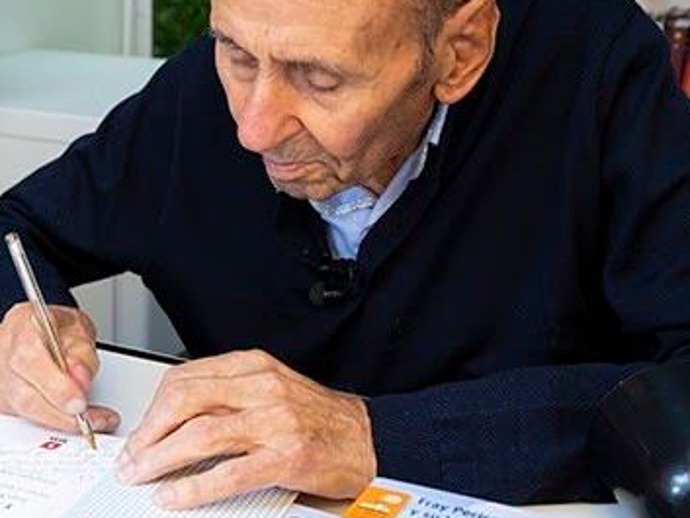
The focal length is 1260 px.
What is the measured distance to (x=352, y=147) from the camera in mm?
1097

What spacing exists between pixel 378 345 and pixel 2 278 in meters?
0.38

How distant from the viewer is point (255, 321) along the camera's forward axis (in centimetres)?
133

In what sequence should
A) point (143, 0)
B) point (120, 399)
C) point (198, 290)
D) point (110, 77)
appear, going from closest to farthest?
point (120, 399)
point (198, 290)
point (110, 77)
point (143, 0)

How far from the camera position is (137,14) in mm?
3230

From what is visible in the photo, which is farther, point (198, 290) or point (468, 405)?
point (198, 290)

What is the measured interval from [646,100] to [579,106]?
60mm

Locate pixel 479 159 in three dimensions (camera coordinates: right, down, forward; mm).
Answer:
(127, -96, 1241)

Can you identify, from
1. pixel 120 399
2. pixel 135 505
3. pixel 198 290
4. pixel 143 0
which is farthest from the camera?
pixel 143 0

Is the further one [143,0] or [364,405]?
[143,0]

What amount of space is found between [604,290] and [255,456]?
45 cm

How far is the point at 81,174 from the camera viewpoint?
139 centimetres

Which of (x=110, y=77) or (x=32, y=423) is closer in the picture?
(x=32, y=423)

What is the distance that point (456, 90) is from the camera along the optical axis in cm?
121

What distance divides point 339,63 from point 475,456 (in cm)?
33

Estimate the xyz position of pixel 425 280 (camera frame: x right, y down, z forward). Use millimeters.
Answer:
(77, 21, 1260)

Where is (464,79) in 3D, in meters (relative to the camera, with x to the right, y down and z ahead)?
(0.11, -0.17, 1.20)

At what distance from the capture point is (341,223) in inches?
50.6

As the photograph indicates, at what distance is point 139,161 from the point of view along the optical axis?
1.38 m

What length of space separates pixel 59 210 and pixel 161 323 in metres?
0.77

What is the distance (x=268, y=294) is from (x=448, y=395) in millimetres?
335

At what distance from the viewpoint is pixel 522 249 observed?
4.17 feet

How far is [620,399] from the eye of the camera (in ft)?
3.03
